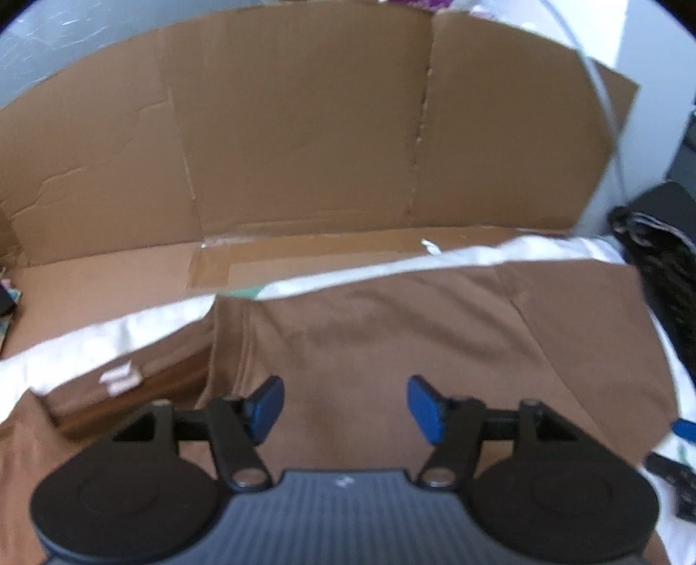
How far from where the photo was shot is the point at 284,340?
0.687 feet

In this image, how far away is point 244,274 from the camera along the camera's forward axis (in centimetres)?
28.4

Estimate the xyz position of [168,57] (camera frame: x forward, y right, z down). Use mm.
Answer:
(158, -131, -187)

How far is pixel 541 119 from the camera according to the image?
0.219 m

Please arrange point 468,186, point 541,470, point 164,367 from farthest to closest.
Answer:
1. point 468,186
2. point 164,367
3. point 541,470

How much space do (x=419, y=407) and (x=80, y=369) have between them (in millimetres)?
237

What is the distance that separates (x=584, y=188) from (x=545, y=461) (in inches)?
14.65

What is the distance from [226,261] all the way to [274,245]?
50 mm

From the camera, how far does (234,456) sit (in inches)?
2.64

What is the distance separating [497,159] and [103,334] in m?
0.382

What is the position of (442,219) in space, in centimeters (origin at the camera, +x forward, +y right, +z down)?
(32.2, 10.4, -9.2)

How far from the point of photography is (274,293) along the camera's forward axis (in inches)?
9.49

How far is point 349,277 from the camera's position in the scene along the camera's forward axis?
0.840 feet

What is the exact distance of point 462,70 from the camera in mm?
189

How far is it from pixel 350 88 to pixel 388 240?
155 mm

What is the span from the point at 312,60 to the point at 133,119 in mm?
151

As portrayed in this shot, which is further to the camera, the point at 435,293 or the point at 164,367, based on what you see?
the point at 435,293

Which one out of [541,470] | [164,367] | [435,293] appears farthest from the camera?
[435,293]

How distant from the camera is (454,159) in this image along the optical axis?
0.263 m

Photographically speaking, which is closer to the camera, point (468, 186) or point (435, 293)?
point (435, 293)

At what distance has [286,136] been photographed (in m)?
0.242

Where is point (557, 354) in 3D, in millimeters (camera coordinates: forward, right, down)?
(193, 153, 35)
